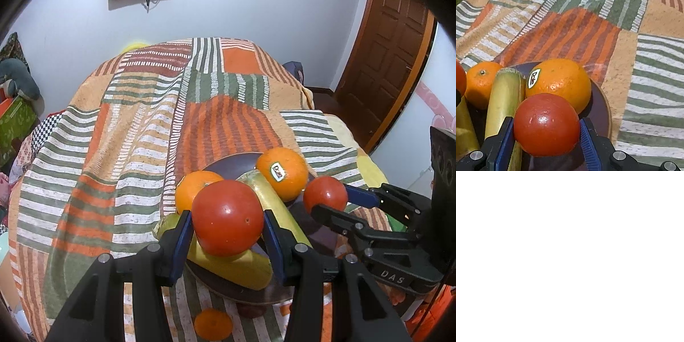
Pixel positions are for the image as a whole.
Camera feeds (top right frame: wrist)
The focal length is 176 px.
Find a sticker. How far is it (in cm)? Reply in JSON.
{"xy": [534, 78], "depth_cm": 16.5}
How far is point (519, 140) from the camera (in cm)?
10.6
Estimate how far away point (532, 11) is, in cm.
34.4
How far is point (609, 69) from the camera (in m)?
0.218
